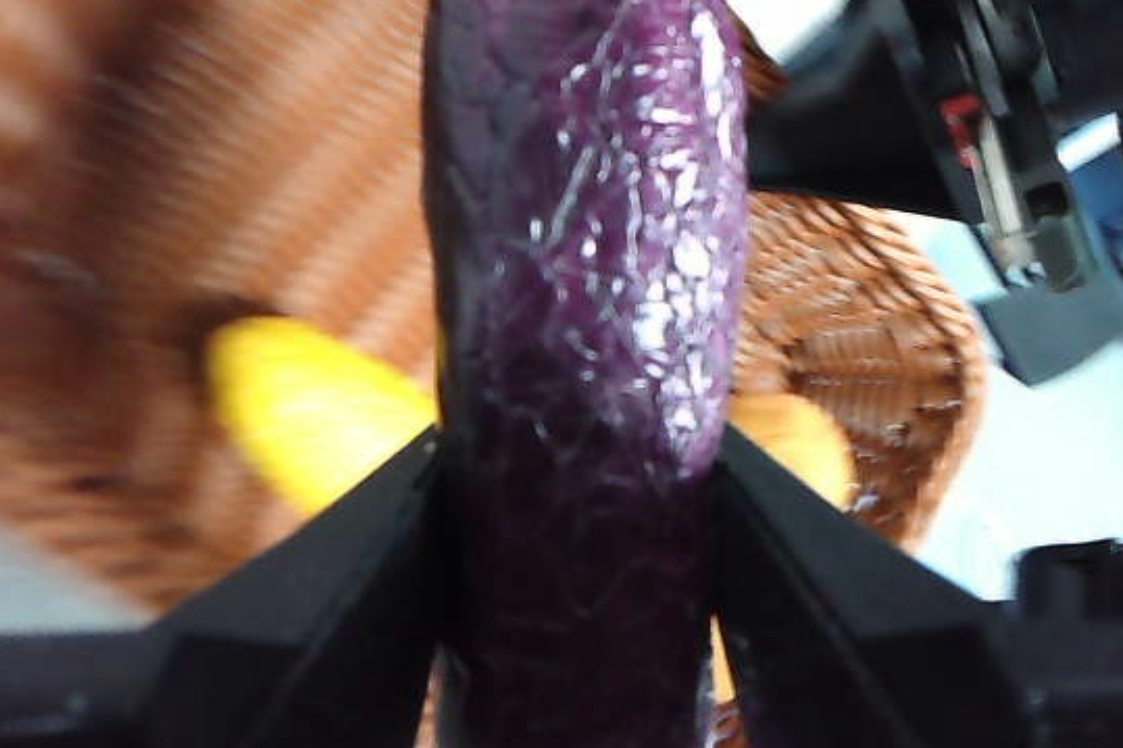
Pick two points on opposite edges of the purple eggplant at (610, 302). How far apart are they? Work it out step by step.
True size ≈ 3.3 cm
Edges: (438, 302), (738, 302)
Apparent size = 738 − 438 = 300 px
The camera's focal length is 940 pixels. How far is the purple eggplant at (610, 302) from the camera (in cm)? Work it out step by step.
Distance from the camera = focal length × true size ÷ apparent size = 940 × 3.3 ÷ 300 = 10.3 cm
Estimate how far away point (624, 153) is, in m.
0.09
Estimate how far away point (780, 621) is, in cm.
9.4
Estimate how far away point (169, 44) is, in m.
0.26
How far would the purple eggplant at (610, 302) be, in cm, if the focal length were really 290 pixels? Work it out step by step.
Distance from the camera = focal length × true size ÷ apparent size = 290 × 3.3 ÷ 300 = 3.2 cm
